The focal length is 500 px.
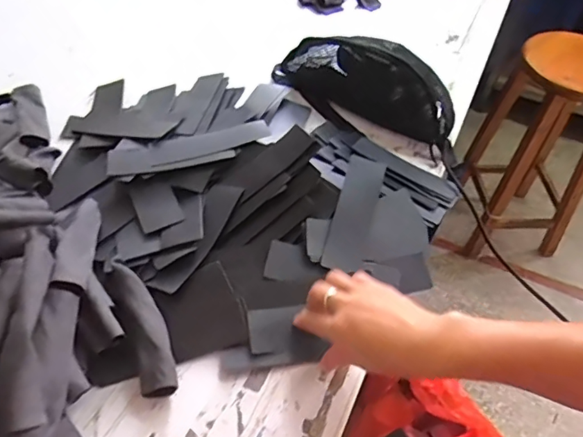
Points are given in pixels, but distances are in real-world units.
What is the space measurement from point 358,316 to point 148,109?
1.540 feet

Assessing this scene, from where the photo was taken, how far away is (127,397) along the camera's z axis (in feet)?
1.553

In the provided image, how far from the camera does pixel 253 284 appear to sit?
536 mm

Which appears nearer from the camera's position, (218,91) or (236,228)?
(236,228)

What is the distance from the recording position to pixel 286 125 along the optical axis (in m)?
0.733

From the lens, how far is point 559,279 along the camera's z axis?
1.525m

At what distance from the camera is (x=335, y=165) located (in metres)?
0.646

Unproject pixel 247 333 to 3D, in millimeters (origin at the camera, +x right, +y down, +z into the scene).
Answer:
(-44, 116, 508)

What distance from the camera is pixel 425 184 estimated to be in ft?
2.146

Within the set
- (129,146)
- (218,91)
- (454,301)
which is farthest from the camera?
(454,301)

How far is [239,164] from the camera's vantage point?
0.613m

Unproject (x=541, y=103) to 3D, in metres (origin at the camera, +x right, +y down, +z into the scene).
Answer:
(0.983, -0.456, 1.905)

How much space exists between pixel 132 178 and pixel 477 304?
1190 mm

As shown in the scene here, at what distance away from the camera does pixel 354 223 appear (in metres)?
0.579

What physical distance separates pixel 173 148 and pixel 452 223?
1.164 metres

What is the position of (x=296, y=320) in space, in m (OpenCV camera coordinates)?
(0.006, 0.103, 0.505)

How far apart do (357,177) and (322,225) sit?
8.9 centimetres

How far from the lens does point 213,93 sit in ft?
2.422

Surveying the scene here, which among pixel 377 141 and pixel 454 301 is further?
pixel 454 301

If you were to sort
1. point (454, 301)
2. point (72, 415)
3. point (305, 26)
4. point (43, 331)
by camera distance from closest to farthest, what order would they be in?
point (43, 331)
point (72, 415)
point (305, 26)
point (454, 301)

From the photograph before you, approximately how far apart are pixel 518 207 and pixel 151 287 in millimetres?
1540

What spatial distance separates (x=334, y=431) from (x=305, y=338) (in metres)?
0.093

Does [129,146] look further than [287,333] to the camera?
Yes
